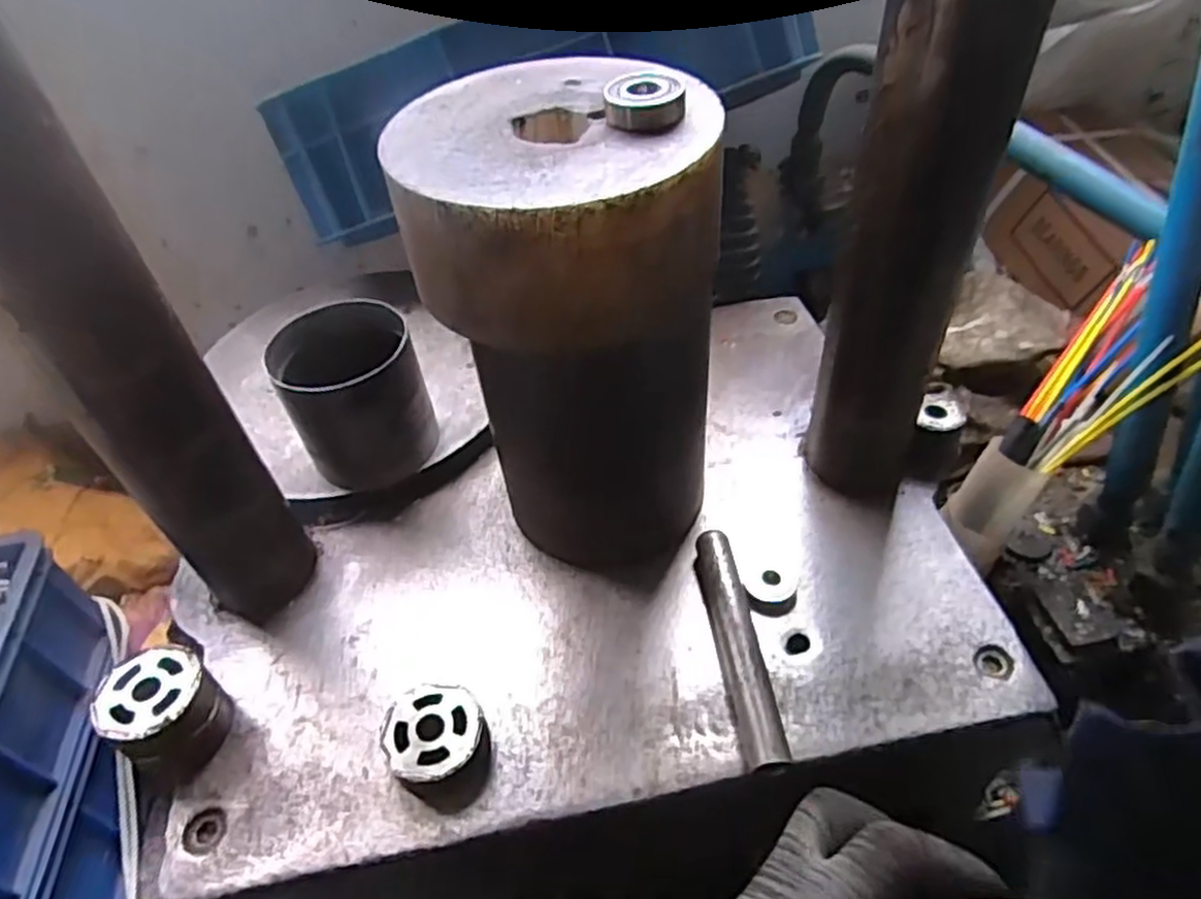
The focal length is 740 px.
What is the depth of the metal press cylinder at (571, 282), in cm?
40.8
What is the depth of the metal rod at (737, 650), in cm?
41.5
